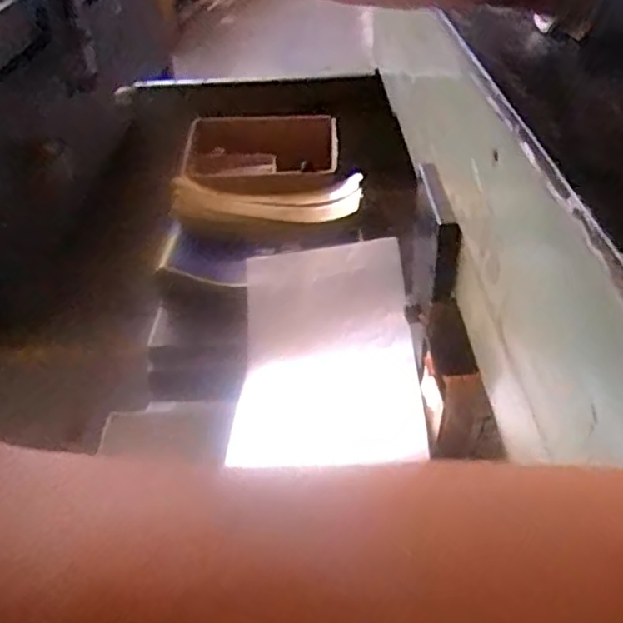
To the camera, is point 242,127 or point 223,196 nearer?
point 223,196

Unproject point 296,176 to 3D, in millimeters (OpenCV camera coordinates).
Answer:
(-23, -214, 1039)

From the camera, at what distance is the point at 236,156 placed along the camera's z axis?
3.679 feet

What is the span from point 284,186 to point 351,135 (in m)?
0.25

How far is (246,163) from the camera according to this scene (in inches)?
43.65

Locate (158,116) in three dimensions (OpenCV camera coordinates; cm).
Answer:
(-30.8, -39.4, 132.9)

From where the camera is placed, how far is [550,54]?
1.717 feet

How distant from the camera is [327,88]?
1.23 metres

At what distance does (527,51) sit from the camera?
21.14 inches

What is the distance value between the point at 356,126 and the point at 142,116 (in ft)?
1.47

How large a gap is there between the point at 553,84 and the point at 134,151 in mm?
1022

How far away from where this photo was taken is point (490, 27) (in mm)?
549

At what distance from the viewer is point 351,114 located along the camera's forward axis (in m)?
1.20

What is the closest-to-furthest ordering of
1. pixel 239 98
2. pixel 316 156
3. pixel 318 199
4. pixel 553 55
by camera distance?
pixel 553 55 < pixel 318 199 < pixel 316 156 < pixel 239 98

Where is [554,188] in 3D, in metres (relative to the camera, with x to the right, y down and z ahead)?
(0.121, -0.061, 0.327)

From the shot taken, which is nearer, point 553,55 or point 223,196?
point 553,55

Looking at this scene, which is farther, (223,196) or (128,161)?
(128,161)

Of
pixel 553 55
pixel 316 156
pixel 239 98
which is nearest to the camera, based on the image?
pixel 553 55

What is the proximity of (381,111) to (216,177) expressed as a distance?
1.147 ft

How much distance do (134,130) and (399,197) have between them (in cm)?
57.3

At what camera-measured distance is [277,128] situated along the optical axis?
1.19m

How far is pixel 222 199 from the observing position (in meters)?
1.03

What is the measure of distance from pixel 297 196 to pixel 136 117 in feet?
1.78
